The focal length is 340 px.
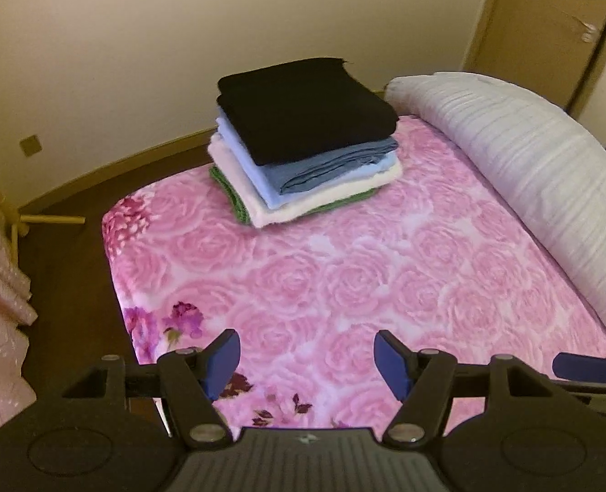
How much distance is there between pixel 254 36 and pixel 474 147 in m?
1.132

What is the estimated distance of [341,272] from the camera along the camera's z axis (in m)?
0.569

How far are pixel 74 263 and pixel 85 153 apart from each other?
0.524 meters

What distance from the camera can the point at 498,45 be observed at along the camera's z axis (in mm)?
1711

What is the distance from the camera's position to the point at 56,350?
37.35 inches

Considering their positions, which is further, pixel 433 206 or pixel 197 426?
pixel 433 206

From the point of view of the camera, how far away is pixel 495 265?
606 mm

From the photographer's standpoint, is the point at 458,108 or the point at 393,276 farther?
the point at 458,108

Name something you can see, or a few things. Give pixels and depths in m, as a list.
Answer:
- pink rose blanket (359, 282): 0.560 m
- rolled white ribbed duvet (541, 182): 0.639 m
- door (555, 32): 1.249 m
- yellow rack leg (41, 220): 1.112 m

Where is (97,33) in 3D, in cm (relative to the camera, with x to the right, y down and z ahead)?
(-79.7, -82.7, 93.3)

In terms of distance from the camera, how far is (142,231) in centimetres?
58.0

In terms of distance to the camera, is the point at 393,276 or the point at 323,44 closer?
the point at 393,276

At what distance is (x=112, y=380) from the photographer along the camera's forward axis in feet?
0.246

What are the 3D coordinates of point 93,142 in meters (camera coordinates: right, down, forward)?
(-0.961, -0.481, 1.285)

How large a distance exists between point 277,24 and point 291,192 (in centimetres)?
126.5

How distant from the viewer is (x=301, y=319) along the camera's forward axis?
512 millimetres

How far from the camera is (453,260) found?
1.977 ft

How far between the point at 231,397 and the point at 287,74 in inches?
21.65
